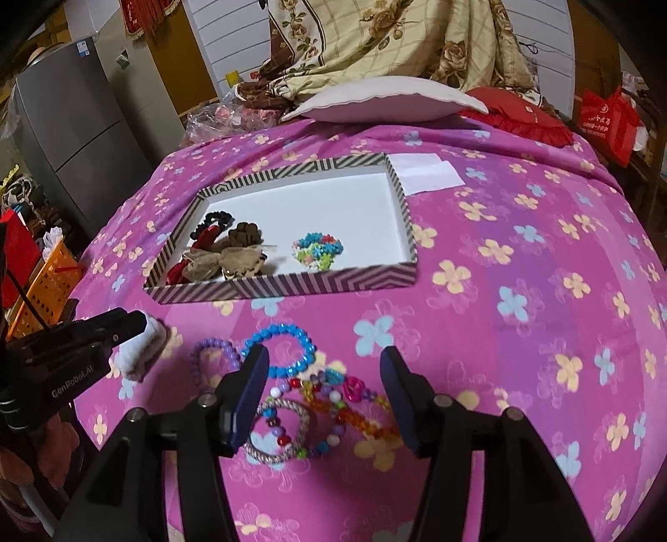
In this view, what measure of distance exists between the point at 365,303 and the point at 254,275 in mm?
113

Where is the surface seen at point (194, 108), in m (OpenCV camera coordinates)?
(-0.726, -1.010, 1.061)

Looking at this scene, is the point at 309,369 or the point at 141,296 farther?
the point at 141,296

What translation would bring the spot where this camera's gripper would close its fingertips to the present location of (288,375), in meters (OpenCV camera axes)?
(-0.030, 0.041, 0.079)

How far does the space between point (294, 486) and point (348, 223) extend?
28.7 centimetres

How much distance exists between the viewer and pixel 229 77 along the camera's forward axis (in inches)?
34.41

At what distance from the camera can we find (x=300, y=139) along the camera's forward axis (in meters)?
0.549

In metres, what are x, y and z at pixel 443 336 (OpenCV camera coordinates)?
(0.105, 0.044, 0.200)

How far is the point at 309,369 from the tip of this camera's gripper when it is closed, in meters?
0.089

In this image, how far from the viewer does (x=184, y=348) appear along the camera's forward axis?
252 mm

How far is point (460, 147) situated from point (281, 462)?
561 mm

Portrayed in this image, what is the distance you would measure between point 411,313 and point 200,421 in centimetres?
19.7

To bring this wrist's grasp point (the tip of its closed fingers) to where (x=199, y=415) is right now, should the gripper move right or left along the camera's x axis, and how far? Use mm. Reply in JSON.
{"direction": "left", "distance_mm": 40}

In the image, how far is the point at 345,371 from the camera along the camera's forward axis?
0.204 metres

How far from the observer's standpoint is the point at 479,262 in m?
0.236

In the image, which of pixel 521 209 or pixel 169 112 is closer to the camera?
pixel 521 209

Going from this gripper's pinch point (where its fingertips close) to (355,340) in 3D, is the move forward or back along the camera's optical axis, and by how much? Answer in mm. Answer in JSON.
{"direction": "forward", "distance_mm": 90}

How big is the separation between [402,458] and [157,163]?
2048mm

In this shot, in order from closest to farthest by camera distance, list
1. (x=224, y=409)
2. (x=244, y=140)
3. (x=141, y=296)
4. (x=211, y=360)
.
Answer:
(x=224, y=409) → (x=211, y=360) → (x=141, y=296) → (x=244, y=140)

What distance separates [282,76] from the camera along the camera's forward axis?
2.548ft

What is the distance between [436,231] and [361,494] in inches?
10.94

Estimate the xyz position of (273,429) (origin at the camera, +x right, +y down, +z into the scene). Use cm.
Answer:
(-3.9, 11.5, 17.8)

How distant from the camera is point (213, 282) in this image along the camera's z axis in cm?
24.9

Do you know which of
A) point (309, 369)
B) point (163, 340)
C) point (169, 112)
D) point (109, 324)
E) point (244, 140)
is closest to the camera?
point (109, 324)

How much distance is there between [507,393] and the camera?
0.502 ft

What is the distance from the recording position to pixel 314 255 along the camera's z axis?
0.275m

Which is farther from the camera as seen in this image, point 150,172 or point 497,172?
point 150,172
